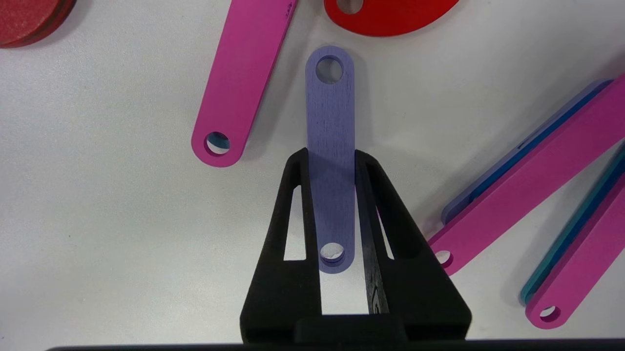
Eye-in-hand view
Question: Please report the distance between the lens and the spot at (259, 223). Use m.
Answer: 0.141

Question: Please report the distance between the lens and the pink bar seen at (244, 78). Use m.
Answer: 0.111

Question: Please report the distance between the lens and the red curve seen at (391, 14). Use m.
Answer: 0.110

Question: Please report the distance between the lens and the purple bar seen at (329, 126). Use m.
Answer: 0.114

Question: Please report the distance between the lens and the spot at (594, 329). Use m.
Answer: 0.166

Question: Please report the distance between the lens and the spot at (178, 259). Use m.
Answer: 0.146

